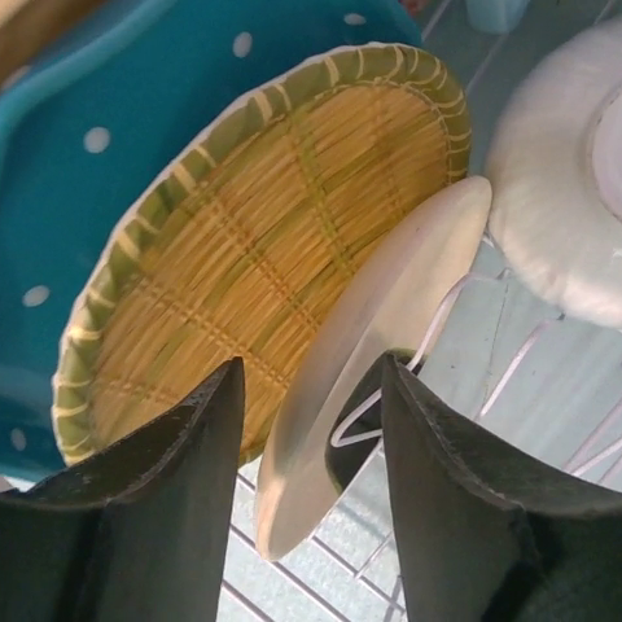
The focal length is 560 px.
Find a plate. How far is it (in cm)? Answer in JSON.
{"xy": [382, 314], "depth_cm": 15.8}
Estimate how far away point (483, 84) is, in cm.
25.6
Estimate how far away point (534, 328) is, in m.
0.262
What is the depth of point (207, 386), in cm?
12.0
